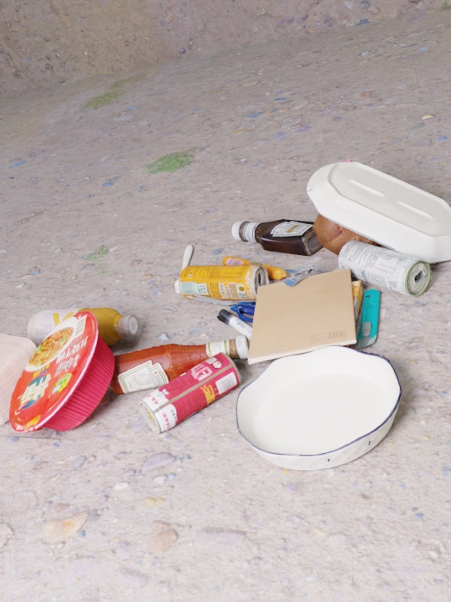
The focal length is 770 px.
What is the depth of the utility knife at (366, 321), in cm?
110.9
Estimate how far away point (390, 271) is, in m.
1.144
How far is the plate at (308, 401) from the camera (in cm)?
93.4
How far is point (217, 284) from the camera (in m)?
1.244
